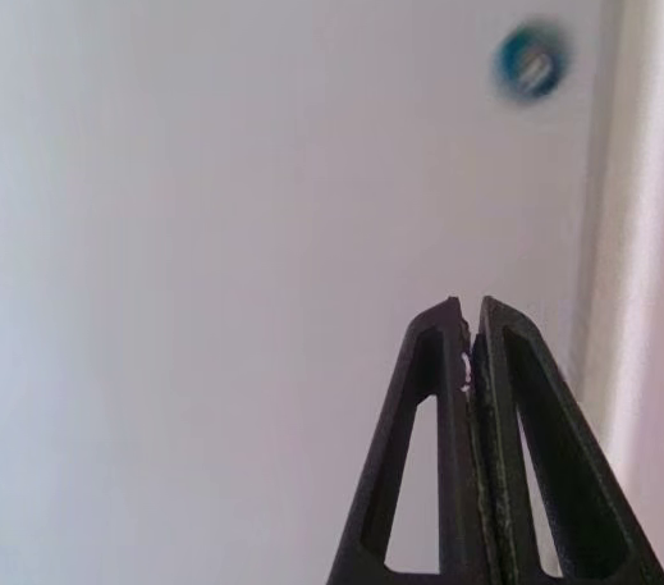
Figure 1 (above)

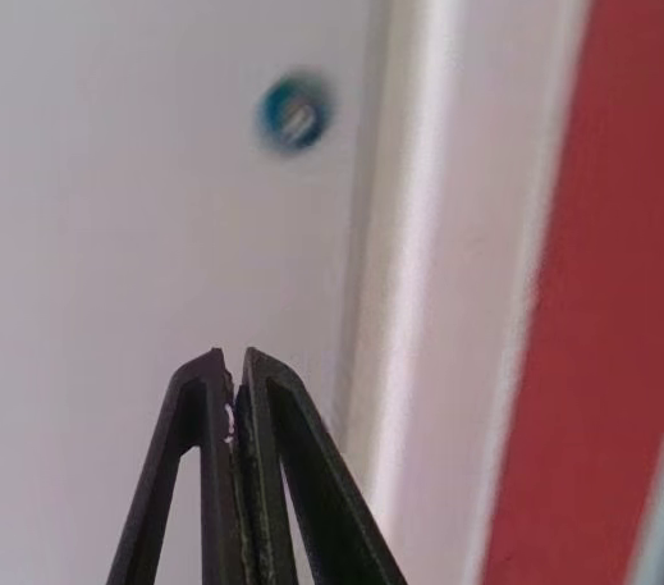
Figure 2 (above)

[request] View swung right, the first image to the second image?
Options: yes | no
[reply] yes
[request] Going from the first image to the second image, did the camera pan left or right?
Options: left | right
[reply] right
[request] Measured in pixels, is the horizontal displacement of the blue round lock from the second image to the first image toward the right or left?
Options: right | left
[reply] right
